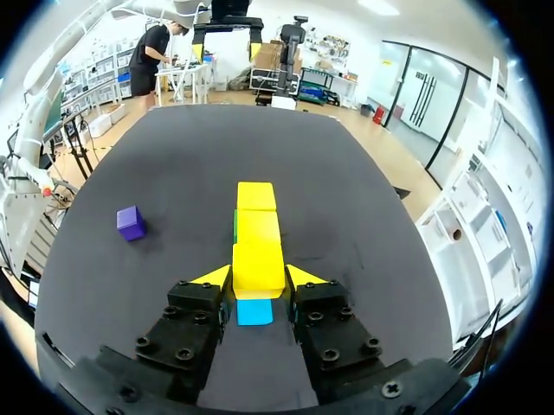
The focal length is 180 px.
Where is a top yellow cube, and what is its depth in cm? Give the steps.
Location: (254, 196)
Edge pixels: (237, 195), (273, 197)
Size in the image = sqrt((273 - 237)^2 + (197 - 195)^2) = 36 px
Real size ≈ 2.8 cm
Distance from the camera = focal length * real size / size in the image = 180 * 2.8 / 36 = 14.0 cm
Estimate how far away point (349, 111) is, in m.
3.33
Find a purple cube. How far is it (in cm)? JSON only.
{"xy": [132, 226], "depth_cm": 17.8}
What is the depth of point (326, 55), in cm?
263.3
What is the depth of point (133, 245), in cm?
18.6
